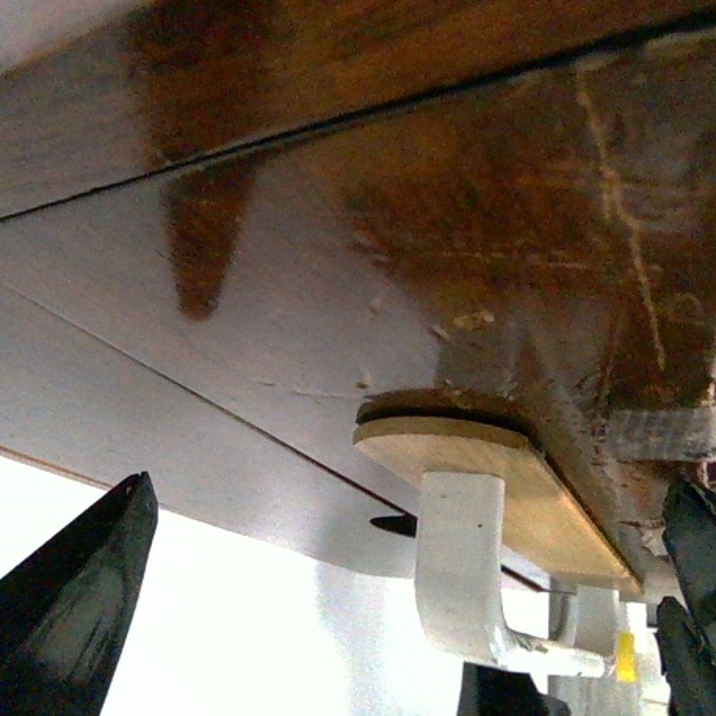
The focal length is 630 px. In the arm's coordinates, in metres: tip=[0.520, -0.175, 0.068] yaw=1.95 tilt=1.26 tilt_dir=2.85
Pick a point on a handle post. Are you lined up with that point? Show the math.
Handle post: pixel (461, 567)
Going straight down, the gripper lands at: (394, 480)
Gap right in the image ≈ 0.011 m
Gap up in the image ≈ -0.014 m
Image right, in the arm's axes = (cos(yaw), sin(yaw)) = (cos(1.95), sin(1.95)) = (-0.370, 0.929)
Image up, in the arm's axes = (-sin(yaw), cos(yaw)) = (-0.929, -0.370)
Move = gap right × image right + gap up × image up = 0.011 × (-0.370, 0.929) + (-0.014) × (-0.929, -0.370) = (0.009, 0.015) m
Target = tip + move = (0.520, -0.175) + (0.009, 0.015) = (0.529, -0.160) m
Length of the move = √(0.009² + 0.015²) = 0.017 m
Lined up (within 0.02 m)? 0.017 < 0.02, so yes
